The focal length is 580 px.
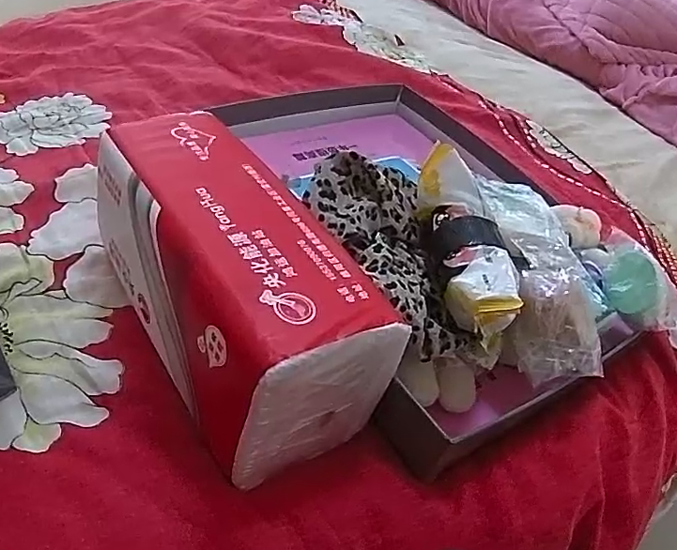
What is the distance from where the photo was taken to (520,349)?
0.937ft

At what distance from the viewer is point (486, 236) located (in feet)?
0.91

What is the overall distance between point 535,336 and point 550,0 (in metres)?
0.79

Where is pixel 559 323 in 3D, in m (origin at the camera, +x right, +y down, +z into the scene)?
(0.113, 0.020, 0.279)

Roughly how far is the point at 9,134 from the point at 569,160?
508mm

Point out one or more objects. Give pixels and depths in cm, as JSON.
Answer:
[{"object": "yellow-white pouch", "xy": [469, 252], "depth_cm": 26.9}, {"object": "shallow tray", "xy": [429, 443], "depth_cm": 25.2}, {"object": "leopard cloth", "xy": [382, 232], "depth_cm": 28.9}, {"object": "red tissue pack", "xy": [241, 279], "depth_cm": 22.0}]

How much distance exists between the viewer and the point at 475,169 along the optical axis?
1.552ft

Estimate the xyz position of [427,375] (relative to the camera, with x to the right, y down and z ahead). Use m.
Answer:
(0.044, 0.048, 0.279)

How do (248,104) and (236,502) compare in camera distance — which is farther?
(248,104)

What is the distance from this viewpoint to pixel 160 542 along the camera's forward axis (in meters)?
0.21

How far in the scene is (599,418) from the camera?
309 millimetres

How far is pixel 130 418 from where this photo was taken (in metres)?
0.26

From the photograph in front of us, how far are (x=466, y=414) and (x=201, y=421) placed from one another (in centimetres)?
13.5

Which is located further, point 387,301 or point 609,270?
point 609,270

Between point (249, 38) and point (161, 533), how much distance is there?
1.706 ft

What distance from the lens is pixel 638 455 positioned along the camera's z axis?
0.31 meters

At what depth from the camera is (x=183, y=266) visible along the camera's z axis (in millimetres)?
230
